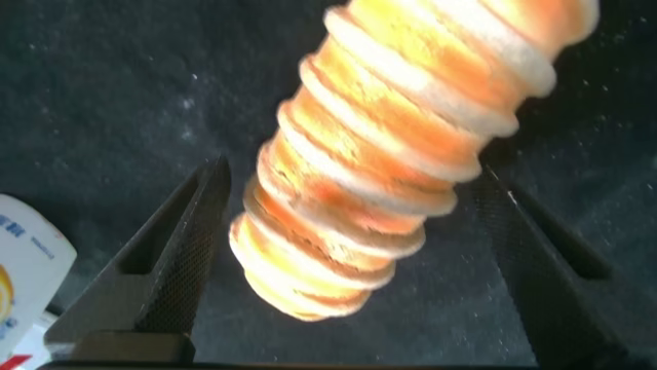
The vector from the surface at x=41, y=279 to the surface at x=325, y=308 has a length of 14.2cm.
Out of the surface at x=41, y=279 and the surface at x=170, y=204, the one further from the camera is the surface at x=41, y=279.
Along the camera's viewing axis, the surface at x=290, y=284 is 11.8cm out.
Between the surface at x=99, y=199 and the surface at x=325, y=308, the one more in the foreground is the surface at x=325, y=308.
